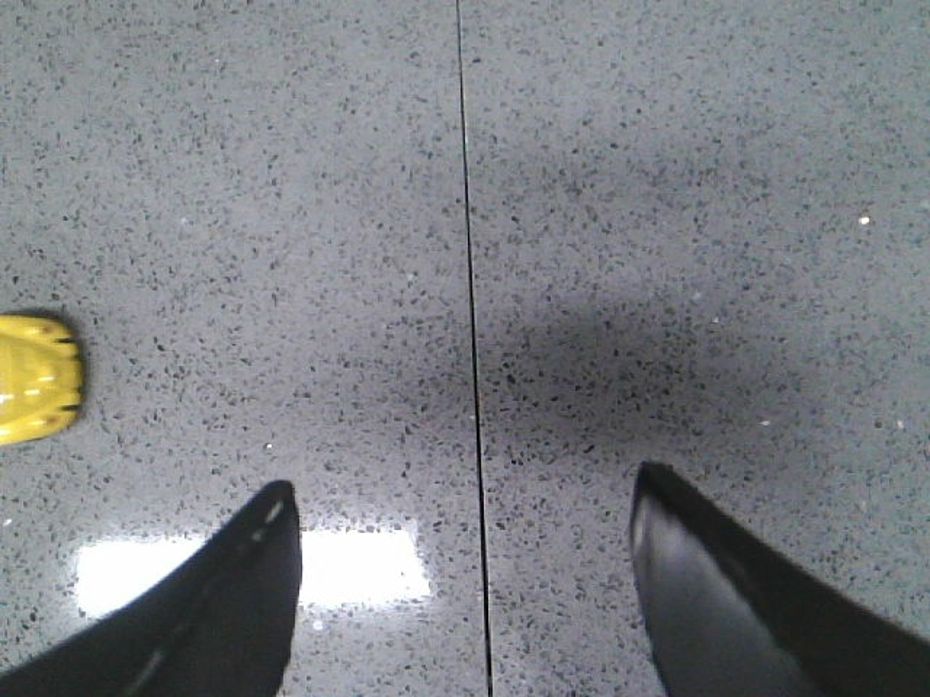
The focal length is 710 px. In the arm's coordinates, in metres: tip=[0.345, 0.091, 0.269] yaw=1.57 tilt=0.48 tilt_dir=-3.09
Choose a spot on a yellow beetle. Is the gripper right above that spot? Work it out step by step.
Yellow beetle: pixel (39, 363)
Where the gripper would land: (488, 464)
Error right in the picture ≈ -0.162 m
Error up in the picture ≈ 0.042 m
Picture right, in the arm's axes = (cos(yaw), sin(yaw)) = (cos(1.57), sin(1.57)) = (0.001, 1.000)
Picture up, in the arm's axes = (-sin(yaw), cos(yaw)) = (-1.000, 0.001)
Move = error right × picture right + error up × picture up = -0.162 × (0.001, 1.000) + 0.042 × (-1.000, 0.001) = (-0.042, -0.162) m
Goal = tip + move = (0.345, 0.091) + (-0.042, -0.162) = (0.303, -0.071) m
Distance to move = √((-0.042)² + (-0.162)²) = 0.167 m
Lined up (within 0.02 m)? 0.167 ≥ 0.02, so no
